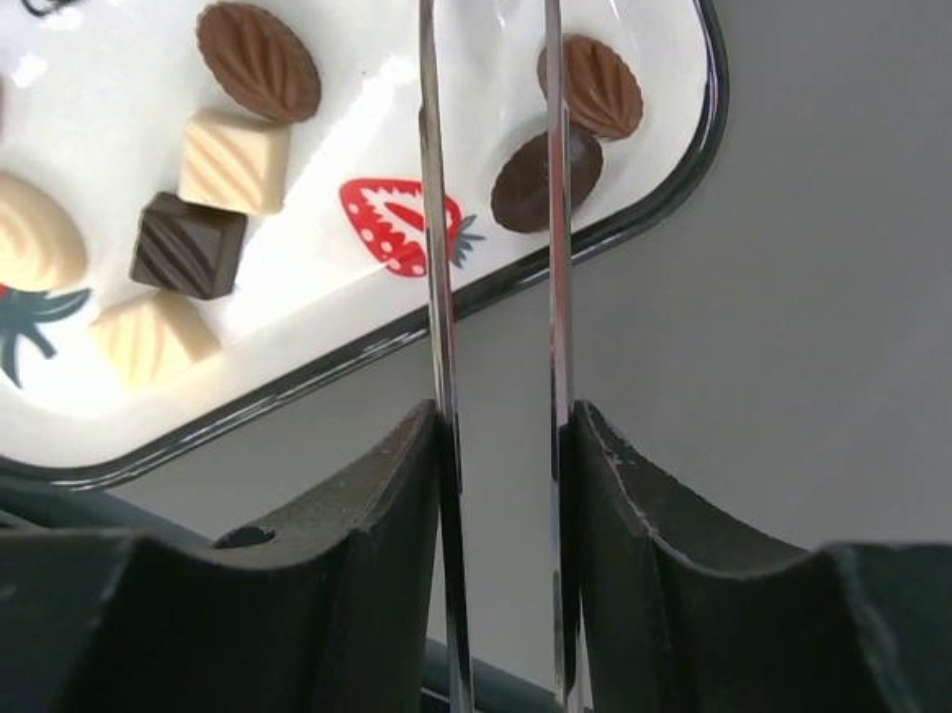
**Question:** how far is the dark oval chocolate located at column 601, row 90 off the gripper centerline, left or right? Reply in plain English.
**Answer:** I need to move sideways to line up with the dark oval chocolate located at column 601, row 90, and the move is 27 mm right.

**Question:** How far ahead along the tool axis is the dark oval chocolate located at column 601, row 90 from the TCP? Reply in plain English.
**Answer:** The axial distance from the jaws to the dark oval chocolate located at column 601, row 90 is 91 mm.

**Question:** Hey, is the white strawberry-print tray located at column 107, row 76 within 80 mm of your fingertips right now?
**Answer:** no

